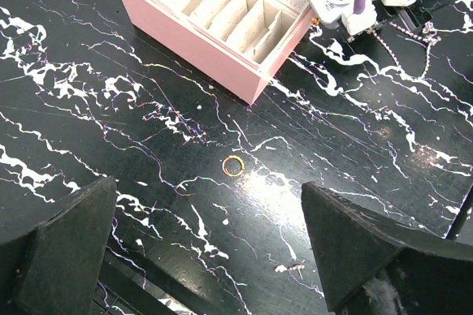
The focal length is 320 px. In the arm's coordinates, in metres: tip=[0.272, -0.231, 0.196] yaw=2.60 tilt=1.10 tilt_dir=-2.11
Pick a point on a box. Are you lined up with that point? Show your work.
Box: at (232, 11)
Going straight down, the gripper lands at: (212, 208)
Error right in the image ≈ 0.017 m
Error up in the image ≈ 0.175 m
Image right, in the arm's axes = (cos(yaw), sin(yaw)) = (cos(2.60), sin(2.60)) = (-0.857, 0.516)
Image up, in the arm's axes = (-sin(yaw), cos(yaw)) = (-0.516, -0.857)
Move = error right × image right + error up × image up = 0.017 × (-0.857, 0.516) + 0.175 × (-0.516, -0.857) = (-0.105, -0.141) m
Target = tip + move = (0.272, -0.231) + (-0.105, -0.141) = (0.167, -0.372) m
Length of the move = √((-0.105)² + (-0.141)²) = 0.176 m
Lined up (within 0.02 m)? 0.176 ≥ 0.02, so no
